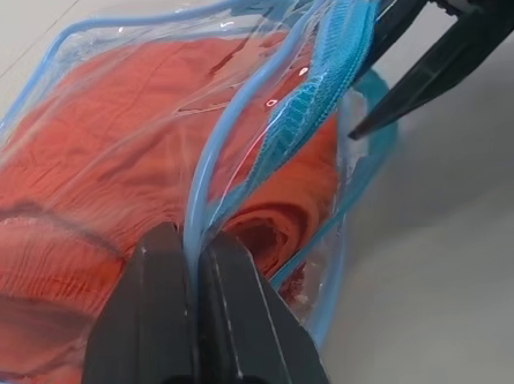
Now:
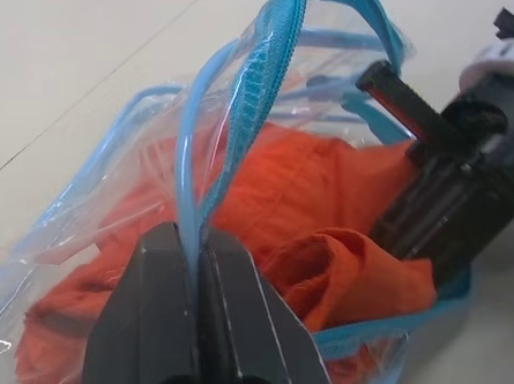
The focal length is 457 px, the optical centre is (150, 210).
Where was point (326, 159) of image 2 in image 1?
hidden
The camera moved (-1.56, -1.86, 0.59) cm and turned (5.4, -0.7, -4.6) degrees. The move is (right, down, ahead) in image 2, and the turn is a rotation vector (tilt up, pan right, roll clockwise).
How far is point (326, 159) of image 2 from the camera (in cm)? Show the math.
In image 1: hidden, so can't triangulate
Depth ~ 17.7 cm
